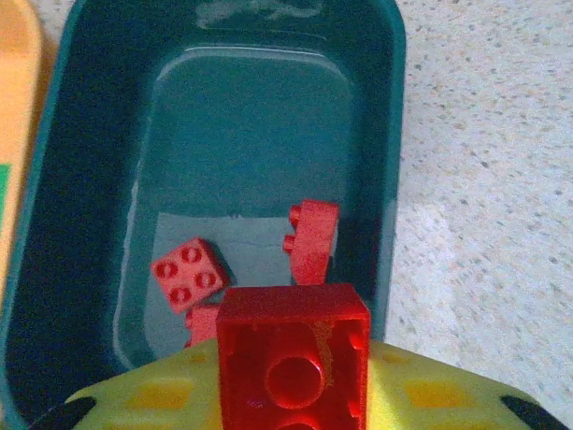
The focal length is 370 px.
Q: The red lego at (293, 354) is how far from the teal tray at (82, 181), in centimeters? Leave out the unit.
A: 16.8
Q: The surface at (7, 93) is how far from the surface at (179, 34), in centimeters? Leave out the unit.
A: 12.8
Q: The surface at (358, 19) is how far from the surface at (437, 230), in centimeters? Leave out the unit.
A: 12.4
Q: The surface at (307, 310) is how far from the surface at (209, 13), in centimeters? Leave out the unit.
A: 19.7
